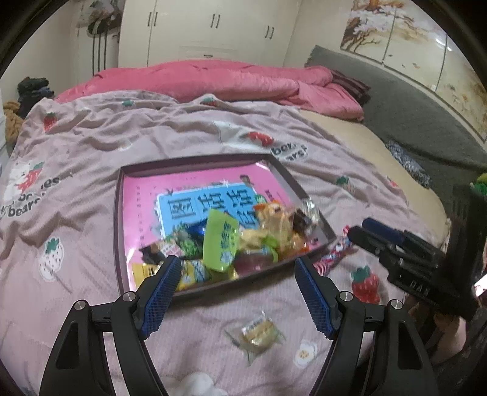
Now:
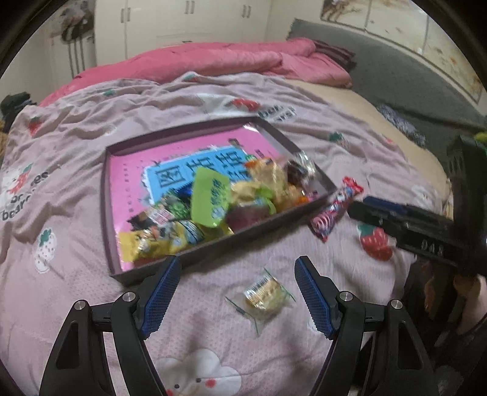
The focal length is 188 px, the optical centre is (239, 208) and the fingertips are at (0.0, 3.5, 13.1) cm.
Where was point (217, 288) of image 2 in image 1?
[218, 321]
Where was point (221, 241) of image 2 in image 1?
[226, 284]
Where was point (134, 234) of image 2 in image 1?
[148, 268]
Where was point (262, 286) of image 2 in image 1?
[258, 325]
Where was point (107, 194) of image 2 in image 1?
[120, 217]
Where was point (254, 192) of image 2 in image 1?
[261, 241]
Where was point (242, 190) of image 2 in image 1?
[250, 239]
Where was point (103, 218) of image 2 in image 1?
[115, 241]
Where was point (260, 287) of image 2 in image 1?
[256, 325]
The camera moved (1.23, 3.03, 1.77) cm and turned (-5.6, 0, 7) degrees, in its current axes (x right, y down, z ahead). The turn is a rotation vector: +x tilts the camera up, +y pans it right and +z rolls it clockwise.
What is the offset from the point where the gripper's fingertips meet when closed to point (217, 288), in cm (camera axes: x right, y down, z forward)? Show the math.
Match in image 1: (218, 321)
Lens distortion: noticeable, but triangulation still works here
With the camera's turn undone = (218, 321) rotated by (5.6, 0, -7) degrees = (231, 299)
Parallax in x = 231 − 217 = 14 px
Pixels from centre = 231 − 239 = -8 px
Depth = (focal length × move right − pixels from centre × move ahead) ÷ parallax = (188 × 1.23 − (-8) × 1.77) ÷ 14 = (231.24 − (-14.16)) ÷ 14 = 245.4 ÷ 14 = 17.5 cm
Right of the camera ≈ -2.2 cm
Down from the camera ≈ 7.9 cm
From the fingertips = (right, down, depth) − fingertips = (-2.2, 7.9, 17.5) − (0.0, 3.5, 13.1) = (-2.2, 4.4, 4.4) cm
Would closing now pinch that exact spot? no
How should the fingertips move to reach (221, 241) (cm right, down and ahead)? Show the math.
Match in image 1: (226, 284)
Lens distortion: too large to triangulate
Depth by eye ≈ 17.6 cm
Right of the camera = (x − centre x) × depth ÷ focal length = (221 − 239) × 17.6 ÷ 188 = -1.7 cm
Down from the camera = (y − centre y) × depth ÷ focal length = (241 − 208) × 17.6 ÷ 188 = 3.1 cm
From the fingertips = (right, down, depth) − fingertips = (-1.7, 3.1, 17.6) − (0.0, 3.5, 13.1) = (-1.7, -0.4, 4.5) cm
Would closing now pinch that exact spot? no
